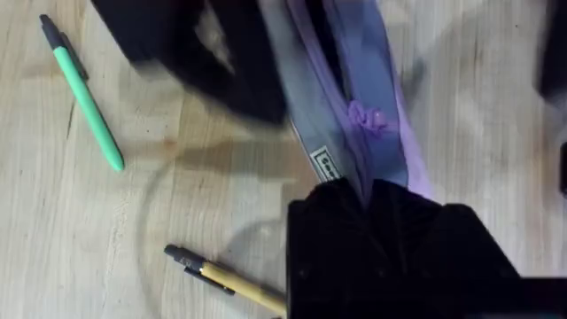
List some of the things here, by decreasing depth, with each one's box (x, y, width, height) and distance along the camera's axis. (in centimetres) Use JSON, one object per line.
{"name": "green pen", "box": [40, 14, 84, 157], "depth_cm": 26.3}
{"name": "yellow pen", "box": [164, 245, 123, 71], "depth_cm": 25.0}

